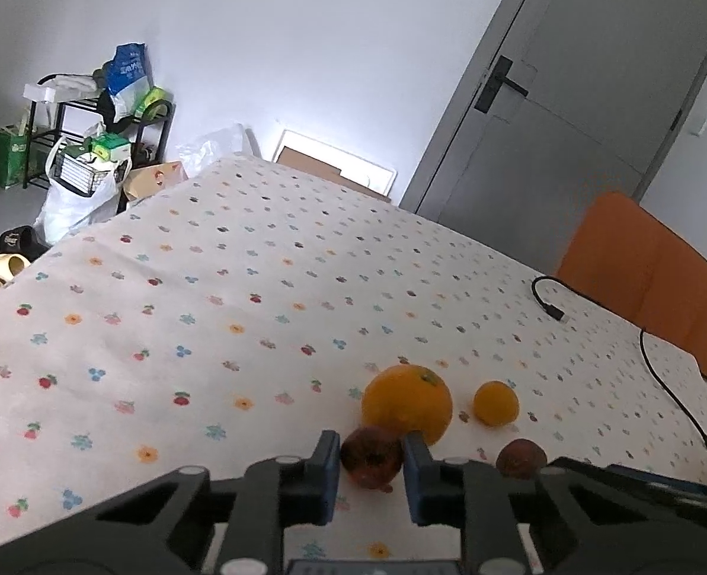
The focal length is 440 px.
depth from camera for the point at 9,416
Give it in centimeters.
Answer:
Around 11.9 centimeters.
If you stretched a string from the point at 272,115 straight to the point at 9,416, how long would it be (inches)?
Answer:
About 64.9 inches.
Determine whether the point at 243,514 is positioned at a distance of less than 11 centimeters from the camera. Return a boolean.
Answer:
True
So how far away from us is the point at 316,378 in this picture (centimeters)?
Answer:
Estimated at 20.5 centimeters.
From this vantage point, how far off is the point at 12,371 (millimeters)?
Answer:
134 millimeters from the camera.
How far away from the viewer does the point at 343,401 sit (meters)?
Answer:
Roughly 0.200 meters.
